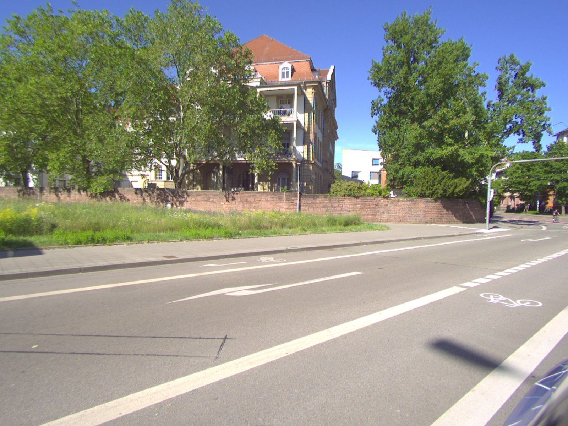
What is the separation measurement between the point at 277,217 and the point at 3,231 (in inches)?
488

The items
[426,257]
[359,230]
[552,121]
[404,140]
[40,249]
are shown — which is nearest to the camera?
[40,249]

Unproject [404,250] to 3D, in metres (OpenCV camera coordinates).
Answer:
(4.42, 1.32, 13.31)

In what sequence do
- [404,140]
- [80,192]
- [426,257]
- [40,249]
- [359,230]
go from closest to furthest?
[40,249]
[426,257]
[359,230]
[80,192]
[404,140]

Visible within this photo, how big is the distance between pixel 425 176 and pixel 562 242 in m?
15.9

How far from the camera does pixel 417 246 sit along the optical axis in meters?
14.5

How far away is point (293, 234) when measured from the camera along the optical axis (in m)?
16.4

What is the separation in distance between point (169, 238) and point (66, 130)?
98.7 ft

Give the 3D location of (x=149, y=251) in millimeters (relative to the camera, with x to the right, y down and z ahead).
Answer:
(-3878, 1082, 9979)

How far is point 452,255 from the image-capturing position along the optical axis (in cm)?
1199

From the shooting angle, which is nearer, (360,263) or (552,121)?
(360,263)

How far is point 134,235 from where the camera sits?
1212cm

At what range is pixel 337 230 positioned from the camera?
19.2 metres

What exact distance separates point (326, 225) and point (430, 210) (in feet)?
53.8

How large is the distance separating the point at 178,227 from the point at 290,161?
2949 cm

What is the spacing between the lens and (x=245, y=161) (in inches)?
1731

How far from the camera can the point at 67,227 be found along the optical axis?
38.2ft

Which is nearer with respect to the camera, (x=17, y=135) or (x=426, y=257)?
(x=426, y=257)

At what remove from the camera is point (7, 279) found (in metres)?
6.78

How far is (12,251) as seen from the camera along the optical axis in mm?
8930

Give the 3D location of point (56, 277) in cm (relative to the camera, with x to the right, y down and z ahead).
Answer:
(-477, 129, 713)

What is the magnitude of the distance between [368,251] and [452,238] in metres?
8.21

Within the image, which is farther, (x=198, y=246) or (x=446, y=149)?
(x=446, y=149)
